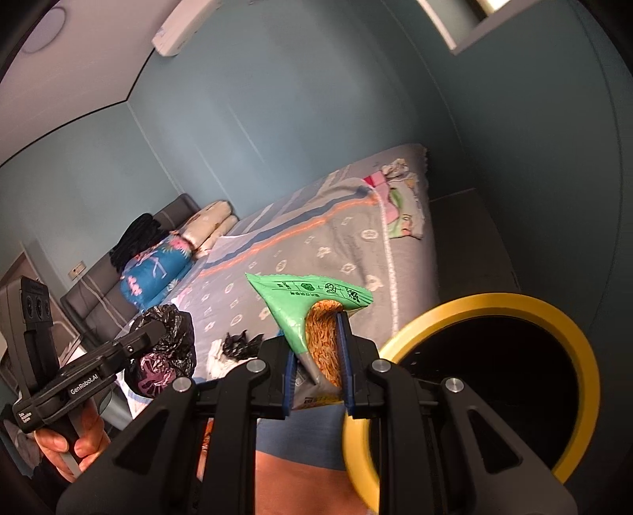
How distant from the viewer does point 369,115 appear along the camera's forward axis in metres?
1.41

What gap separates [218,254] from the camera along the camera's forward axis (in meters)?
1.32

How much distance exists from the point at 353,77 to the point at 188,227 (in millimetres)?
1747

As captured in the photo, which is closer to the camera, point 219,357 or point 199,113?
point 219,357

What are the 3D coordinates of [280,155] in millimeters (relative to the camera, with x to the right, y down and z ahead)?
(-301, -814, 1817)

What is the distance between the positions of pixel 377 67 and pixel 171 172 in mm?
2393

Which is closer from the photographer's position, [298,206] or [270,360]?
[270,360]

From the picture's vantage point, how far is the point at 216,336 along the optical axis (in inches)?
26.85

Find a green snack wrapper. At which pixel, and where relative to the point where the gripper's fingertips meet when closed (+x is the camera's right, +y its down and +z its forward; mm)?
[293, 305], offset (-13, -14, -18)

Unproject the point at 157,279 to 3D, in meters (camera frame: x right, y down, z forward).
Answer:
(-1.151, 0.165, 1.464)

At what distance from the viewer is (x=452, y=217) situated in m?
1.33

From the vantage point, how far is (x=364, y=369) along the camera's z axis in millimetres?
81

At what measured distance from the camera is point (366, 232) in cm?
62.2

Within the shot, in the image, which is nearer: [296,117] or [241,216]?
[296,117]

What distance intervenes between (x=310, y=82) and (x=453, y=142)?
1.05 meters

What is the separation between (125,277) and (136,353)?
175.4cm

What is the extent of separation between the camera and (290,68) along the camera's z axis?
1341 millimetres

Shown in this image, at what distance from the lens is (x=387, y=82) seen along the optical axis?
121.8cm
